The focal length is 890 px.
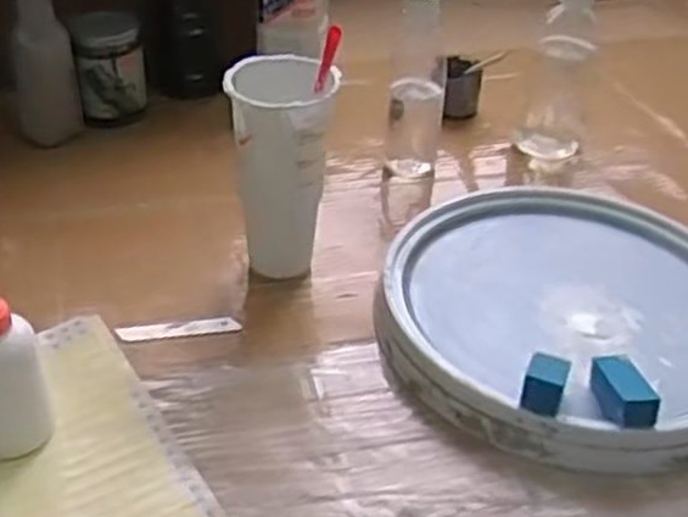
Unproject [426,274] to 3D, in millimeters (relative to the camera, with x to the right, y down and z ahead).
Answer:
(68, 13, 778)

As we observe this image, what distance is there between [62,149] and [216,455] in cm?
49.3

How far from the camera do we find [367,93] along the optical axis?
1.137 meters

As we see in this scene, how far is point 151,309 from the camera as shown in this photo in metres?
0.741

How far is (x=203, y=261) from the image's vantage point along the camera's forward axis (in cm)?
78.3

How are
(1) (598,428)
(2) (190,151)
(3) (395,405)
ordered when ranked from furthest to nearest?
(2) (190,151), (3) (395,405), (1) (598,428)

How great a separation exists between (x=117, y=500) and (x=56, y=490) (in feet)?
0.138

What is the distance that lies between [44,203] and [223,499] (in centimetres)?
41.6

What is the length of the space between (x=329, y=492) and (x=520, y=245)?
0.332 meters

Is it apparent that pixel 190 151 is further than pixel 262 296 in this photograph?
Yes

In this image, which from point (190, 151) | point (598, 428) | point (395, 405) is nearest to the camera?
point (598, 428)

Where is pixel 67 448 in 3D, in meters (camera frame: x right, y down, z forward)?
(-0.194, 0.132, 0.613)

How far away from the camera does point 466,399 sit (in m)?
0.649

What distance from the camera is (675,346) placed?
0.732 m

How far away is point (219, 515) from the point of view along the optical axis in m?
0.580

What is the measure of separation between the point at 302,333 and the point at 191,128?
364mm

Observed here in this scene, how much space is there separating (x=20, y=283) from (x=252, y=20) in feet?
1.579

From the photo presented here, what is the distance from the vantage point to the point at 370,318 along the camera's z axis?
0.752 m

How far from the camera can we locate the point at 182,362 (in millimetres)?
690

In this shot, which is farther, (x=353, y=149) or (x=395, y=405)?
(x=353, y=149)

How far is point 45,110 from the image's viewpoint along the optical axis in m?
0.936

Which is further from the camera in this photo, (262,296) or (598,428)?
(262,296)

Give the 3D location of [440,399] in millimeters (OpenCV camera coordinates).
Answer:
(68, 102, 669)
